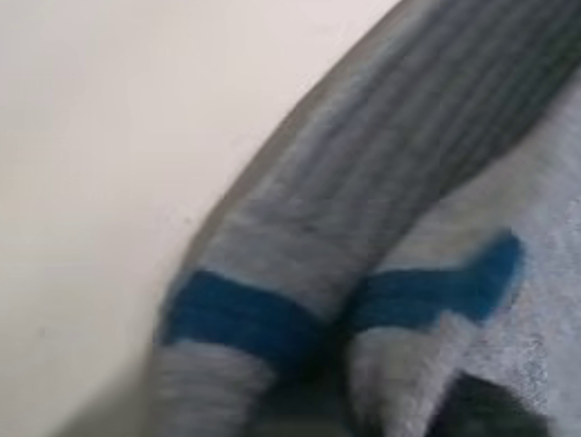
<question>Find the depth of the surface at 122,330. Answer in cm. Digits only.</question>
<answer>9.4</answer>
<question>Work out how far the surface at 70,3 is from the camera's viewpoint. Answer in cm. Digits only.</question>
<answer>10.0</answer>
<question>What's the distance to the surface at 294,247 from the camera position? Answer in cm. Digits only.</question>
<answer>9.7</answer>
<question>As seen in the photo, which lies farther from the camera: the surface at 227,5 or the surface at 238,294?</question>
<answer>surface at 227,5</answer>
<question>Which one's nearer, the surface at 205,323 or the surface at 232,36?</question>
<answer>surface at 205,323</answer>
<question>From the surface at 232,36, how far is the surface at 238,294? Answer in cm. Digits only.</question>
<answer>3.8</answer>
